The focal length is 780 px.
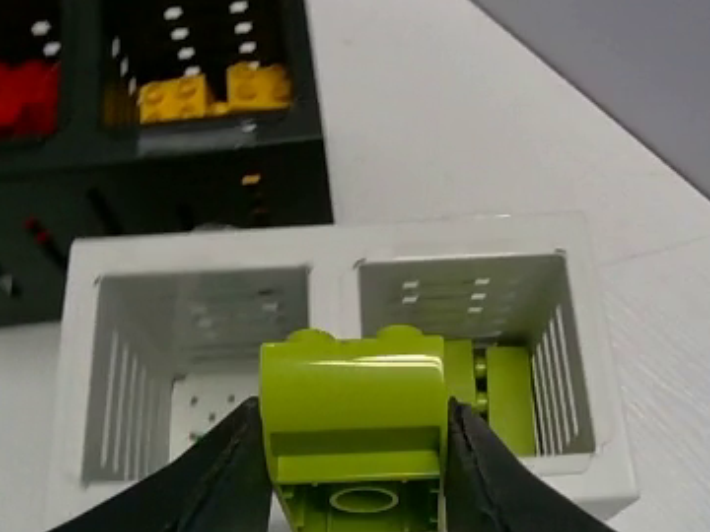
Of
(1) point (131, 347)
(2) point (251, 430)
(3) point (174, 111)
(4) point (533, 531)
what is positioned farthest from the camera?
(3) point (174, 111)

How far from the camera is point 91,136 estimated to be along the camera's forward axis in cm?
30.5

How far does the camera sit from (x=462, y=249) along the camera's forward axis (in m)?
0.277

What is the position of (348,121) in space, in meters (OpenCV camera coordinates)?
(-0.004, -0.085, 0.468)

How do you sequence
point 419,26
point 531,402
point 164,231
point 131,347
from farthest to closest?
point 419,26 → point 164,231 → point 531,402 → point 131,347

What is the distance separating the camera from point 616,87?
1.477 feet

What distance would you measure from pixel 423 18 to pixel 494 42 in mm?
48

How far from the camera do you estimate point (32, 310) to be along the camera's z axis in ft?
1.299

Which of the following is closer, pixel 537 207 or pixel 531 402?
pixel 531 402

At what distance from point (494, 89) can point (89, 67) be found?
0.811 ft

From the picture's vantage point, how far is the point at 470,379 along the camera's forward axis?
1.066 ft

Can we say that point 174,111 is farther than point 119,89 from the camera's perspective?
Yes

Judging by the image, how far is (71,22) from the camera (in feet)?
1.085

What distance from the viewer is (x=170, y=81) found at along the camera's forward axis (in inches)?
15.29

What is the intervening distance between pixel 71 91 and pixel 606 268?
0.277 m

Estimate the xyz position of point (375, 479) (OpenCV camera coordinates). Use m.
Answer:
(0.004, 0.039, 0.136)

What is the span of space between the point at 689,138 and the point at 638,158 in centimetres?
3.2

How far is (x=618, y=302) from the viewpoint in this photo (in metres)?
0.407

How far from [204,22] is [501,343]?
202 mm

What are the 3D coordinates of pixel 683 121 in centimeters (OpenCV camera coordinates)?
(18.0, -7.9, 42.3)

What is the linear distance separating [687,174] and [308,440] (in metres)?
0.377

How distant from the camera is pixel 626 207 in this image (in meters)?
0.434

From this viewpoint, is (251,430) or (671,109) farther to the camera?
(671,109)
